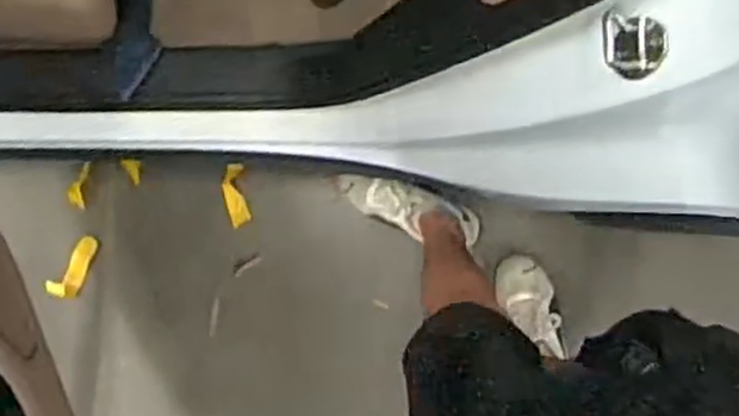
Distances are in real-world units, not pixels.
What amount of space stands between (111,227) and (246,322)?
1.058 ft

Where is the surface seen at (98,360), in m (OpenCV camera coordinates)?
(-0.541, 0.304, 1.645)

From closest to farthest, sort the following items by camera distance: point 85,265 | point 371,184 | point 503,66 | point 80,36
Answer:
point 503,66, point 80,36, point 371,184, point 85,265

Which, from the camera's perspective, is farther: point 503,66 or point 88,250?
point 88,250

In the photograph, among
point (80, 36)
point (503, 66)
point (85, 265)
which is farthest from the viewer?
point (85, 265)

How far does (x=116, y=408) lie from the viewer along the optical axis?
1.670 metres

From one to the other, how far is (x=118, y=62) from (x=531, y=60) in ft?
2.105

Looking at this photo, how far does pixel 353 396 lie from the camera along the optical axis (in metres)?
1.618

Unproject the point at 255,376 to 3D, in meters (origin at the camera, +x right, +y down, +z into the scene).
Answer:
(-0.227, 0.335, 1.661)

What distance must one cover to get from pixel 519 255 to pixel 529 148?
0.380 m

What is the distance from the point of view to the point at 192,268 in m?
1.633

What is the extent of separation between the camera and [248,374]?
166.0 centimetres

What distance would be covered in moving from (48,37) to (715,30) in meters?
0.886

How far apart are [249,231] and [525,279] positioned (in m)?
0.524

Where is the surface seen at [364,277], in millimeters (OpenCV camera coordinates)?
(-10, 129, 1564)

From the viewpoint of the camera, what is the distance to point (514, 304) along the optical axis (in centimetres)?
147.5

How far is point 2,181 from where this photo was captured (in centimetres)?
160.8

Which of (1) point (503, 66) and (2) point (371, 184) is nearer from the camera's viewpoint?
(1) point (503, 66)

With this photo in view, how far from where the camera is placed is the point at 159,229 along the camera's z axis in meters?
1.614

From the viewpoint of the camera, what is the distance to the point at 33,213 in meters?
1.656

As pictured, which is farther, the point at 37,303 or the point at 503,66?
the point at 37,303

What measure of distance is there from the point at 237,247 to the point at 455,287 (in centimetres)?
52.5

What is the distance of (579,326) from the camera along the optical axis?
4.738 ft
